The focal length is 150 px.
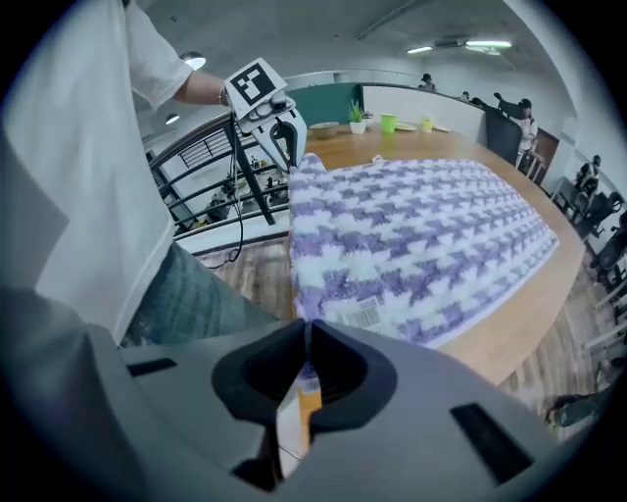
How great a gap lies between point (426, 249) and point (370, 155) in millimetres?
330

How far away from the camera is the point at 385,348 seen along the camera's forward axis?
6.1 centimetres

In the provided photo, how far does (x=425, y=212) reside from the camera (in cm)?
20.4

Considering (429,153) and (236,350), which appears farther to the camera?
(429,153)

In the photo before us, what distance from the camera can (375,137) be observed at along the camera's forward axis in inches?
18.01

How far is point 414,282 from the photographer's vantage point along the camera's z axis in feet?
0.487

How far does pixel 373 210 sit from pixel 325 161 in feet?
0.833

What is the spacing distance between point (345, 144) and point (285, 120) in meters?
0.327

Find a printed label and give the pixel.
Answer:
(367,313)

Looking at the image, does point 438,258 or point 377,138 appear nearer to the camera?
point 438,258

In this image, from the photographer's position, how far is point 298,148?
235 mm

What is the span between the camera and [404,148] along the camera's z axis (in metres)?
0.366

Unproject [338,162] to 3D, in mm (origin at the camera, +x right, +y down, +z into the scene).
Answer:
(73, -234, 372)

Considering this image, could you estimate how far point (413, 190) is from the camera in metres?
0.241

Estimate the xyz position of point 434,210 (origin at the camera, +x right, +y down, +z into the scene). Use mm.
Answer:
(205, -61, 202)

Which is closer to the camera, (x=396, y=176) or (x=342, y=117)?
(x=396, y=176)

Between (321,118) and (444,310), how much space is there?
929 mm

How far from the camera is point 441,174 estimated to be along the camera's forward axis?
255 mm
